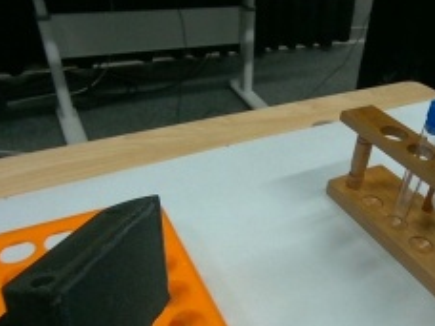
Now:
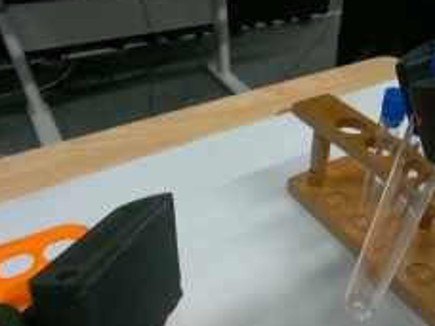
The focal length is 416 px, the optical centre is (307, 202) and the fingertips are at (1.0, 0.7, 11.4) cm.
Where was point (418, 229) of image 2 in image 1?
out of view
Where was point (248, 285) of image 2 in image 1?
[291, 270]
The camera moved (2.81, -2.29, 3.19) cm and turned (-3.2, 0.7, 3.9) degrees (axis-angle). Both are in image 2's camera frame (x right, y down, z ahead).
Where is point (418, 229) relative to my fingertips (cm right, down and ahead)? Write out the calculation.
In image 1: out of view, so can't triangulate
Depth: about 31.4 cm
Right of the camera = (x - centre x) * depth / focal length = (418 - 307) * 31.4 / 416 = 8.4 cm
Down from the camera = (y - centre y) * depth / focal length = (229 - 202) * 31.4 / 416 = 2.0 cm
Offset = (right, down, depth) - fingertips = (8.4, 2.0, 31.4) - (1.0, 0.7, 11.4) = (7.4, 1.3, 20.0) cm
Between the fingers? no
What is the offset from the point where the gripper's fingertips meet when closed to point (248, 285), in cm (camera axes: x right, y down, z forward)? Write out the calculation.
In image 1: (291, 270)
Lens distortion: small
Corrected for the turn = (291, 270) rotated by (3.2, -0.7, -3.9) degrees = (290, 247)
Shift in x = 290 - 248 = 42 px
Pixels from centre = 290 - 307 = -17 px
Depth = (focal length * move right - pixels from centre * move ahead) / shift = (416 * 2.81 - (-17) * 3.19) / 42 = (1168.96 - (-54.23)) / 42 = 1223.19 / 42 = 29.1 cm
Right of the camera = (x - centre x) * depth / focal length = (248 - 307) * 29.1 / 416 = -4.1 cm
Down from the camera = (y - centre y) * depth / focal length = (285 - 202) * 29.1 / 416 = 5.8 cm
Offset = (right, down, depth) - fingertips = (-4.1, 5.8, 29.1) - (1.0, 0.7, 11.4) = (-5.1, 5.1, 17.7) cm
Between the fingers? no
